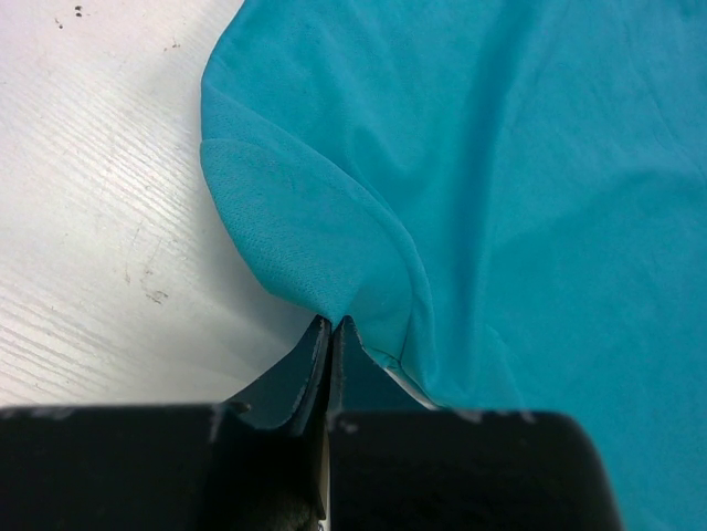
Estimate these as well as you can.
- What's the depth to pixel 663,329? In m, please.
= 0.344
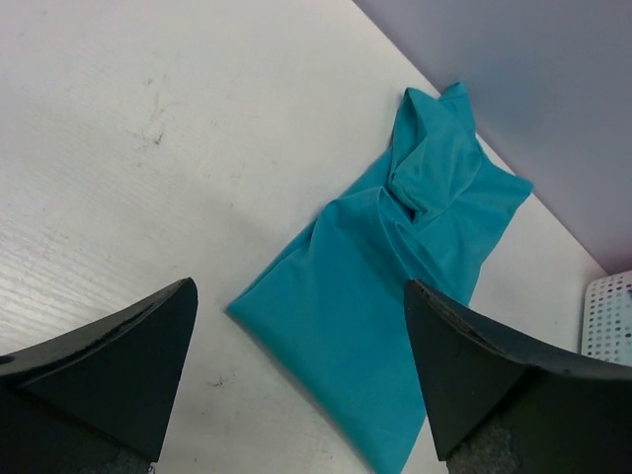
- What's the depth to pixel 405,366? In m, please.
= 0.323
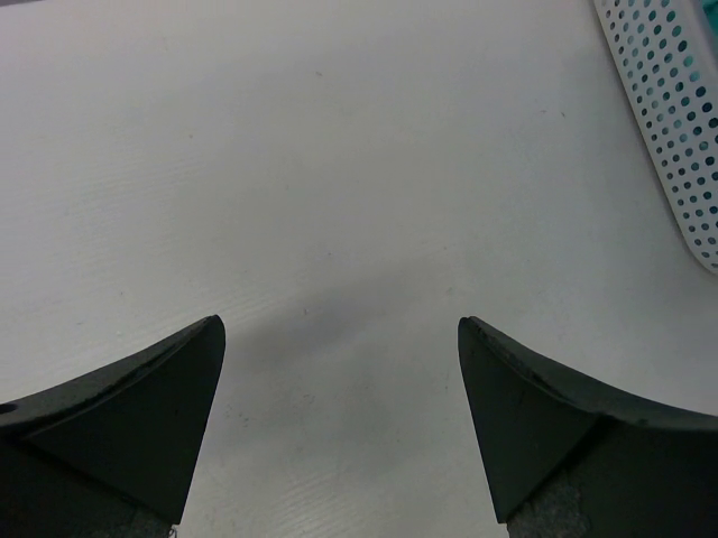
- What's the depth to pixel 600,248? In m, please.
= 0.335
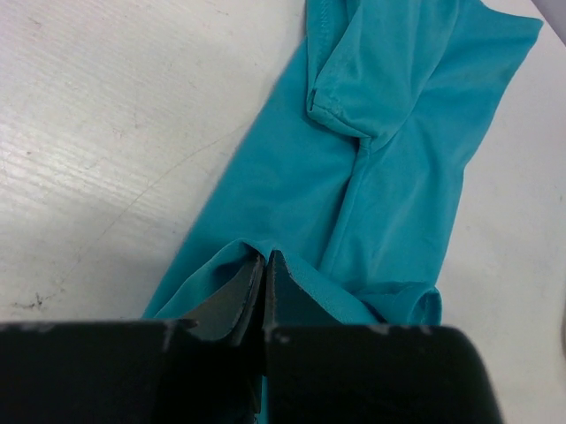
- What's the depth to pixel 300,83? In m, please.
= 0.217
